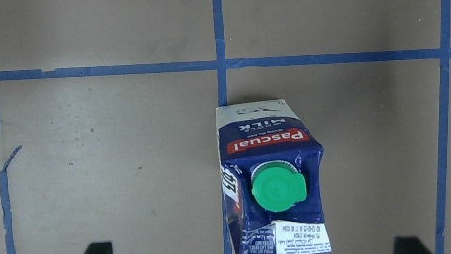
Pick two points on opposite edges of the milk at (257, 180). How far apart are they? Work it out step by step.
Real span ≈ 7.2 cm
Edge pixels: (222, 184), (318, 175)
Apparent span = √((318 - 222)² + (184 - 175)²) = 96 px
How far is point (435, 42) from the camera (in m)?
0.483
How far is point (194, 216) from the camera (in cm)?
51.0
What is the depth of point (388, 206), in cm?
50.8
